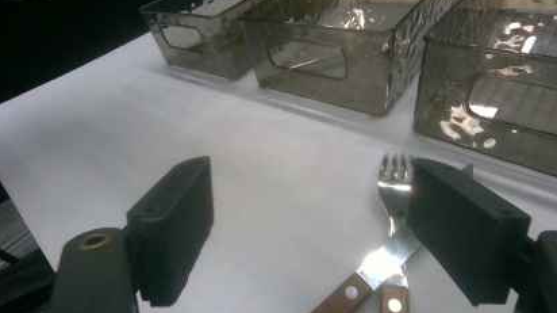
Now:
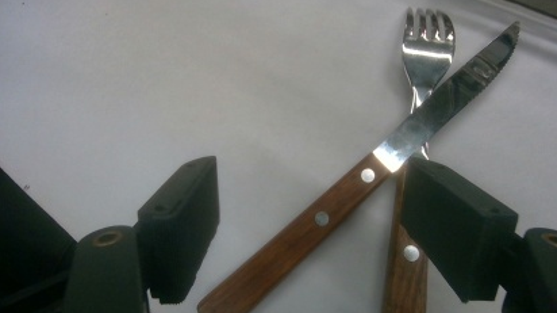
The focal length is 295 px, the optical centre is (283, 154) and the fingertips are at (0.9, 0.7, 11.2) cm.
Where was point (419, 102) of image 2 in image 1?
[395, 229]
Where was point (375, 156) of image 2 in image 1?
[358, 274]
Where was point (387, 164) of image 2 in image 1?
[369, 282]
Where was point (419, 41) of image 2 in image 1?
[392, 179]
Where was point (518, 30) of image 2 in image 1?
[472, 168]
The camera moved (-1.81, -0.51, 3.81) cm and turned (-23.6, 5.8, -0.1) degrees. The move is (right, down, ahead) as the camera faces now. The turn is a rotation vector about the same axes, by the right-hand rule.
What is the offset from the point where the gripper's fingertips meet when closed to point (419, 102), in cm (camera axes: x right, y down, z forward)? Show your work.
Match in image 1: (395, 229)
Lens distortion: small
Corrected for the turn = (395, 229) rotated by (23.6, -5.8, 0.1) degrees = (360, 105)
Disparity in x = 360 − 419 = -59 px
Pixels from centre = 360 − 283 = 77 px
Depth = (focal length × move right − pixels from centre × move ahead) / disparity = (295 × (-1.81) − 77 × 3.81) / (-59) = (-533.95 − 293.37) / (-59) = -827.32 / (-59) = 14.0 cm
Right of the camera = (x − centre x) × depth / focal length = (419 − 283) × 14.0 / 295 = 6.5 cm
Down from the camera = (y − centre y) × depth / focal length = (102 − 154) × 14.0 / 295 = -2.5 cm
From the fingertips = (right, down, depth) − fingertips = (6.5, -2.5, 14.0) − (0.9, 0.7, 11.2) = (5.6, -3.2, 2.8) cm
Between the fingers? no
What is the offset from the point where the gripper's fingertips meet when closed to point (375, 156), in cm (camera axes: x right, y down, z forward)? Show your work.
Match in image 1: (358, 274)
Lens distortion: small
Corrected for the turn = (358, 274) rotated by (23.6, -5.8, 0.1) degrees = (322, 145)
Disparity in x = 322 − 375 = -53 px
Pixels from centre = 322 − 283 = 39 px
Depth = (focal length × move right − pixels from centre × move ahead) / disparity = (295 × (-1.81) − 39 × 3.81) / (-53) = (-533.95 − 148.59) / (-53) = -682.54 / (-53) = 12.9 cm
Right of the camera = (x − centre x) × depth / focal length = (375 − 283) × 12.9 / 295 = 4.0 cm
Down from the camera = (y − centre y) × depth / focal length = (156 − 154) × 12.9 / 295 = 0.1 cm
From the fingertips = (right, down, depth) − fingertips = (4.0, 0.1, 12.9) − (0.9, 0.7, 11.2) = (3.1, -0.6, 1.7) cm
Between the fingers? no
